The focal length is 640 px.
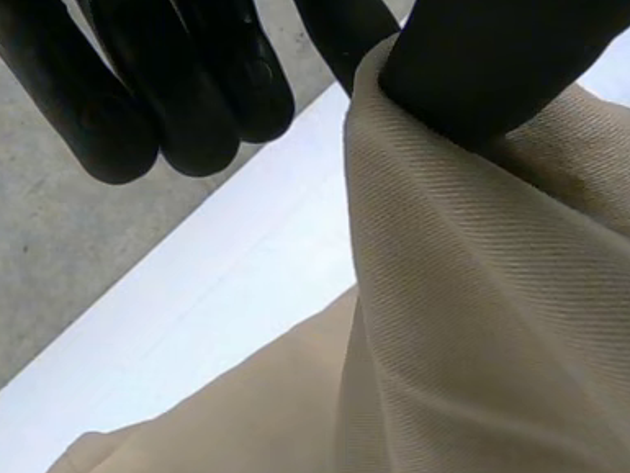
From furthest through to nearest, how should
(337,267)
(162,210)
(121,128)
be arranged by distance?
(162,210) → (337,267) → (121,128)

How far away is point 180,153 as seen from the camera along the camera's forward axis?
127 millimetres

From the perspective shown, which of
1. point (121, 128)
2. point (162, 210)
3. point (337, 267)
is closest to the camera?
point (121, 128)

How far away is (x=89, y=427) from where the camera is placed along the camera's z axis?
0.540 m

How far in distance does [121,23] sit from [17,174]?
1.952 feet

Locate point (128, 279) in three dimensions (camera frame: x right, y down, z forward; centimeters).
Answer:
(-21.0, 4.7, 71.6)

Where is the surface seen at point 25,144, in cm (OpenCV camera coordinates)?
(-30.2, -9.5, 64.5)

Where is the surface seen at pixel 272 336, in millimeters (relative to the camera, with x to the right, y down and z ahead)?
(-34, 78, 513)

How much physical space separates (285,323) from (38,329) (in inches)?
13.09

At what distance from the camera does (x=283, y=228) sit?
24.53 inches

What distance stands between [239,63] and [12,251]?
61.4cm

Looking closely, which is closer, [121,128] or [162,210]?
[121,128]

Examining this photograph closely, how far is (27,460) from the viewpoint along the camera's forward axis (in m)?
0.553

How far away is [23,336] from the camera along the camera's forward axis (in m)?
0.688

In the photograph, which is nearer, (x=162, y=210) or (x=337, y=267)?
(x=337, y=267)

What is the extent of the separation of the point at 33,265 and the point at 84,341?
101mm

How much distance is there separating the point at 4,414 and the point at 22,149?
26.9 cm

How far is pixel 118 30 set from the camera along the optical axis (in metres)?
0.120

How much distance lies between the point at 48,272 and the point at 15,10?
628 millimetres

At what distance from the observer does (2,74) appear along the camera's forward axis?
61.7 cm

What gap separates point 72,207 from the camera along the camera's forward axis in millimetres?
687

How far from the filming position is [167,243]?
732mm
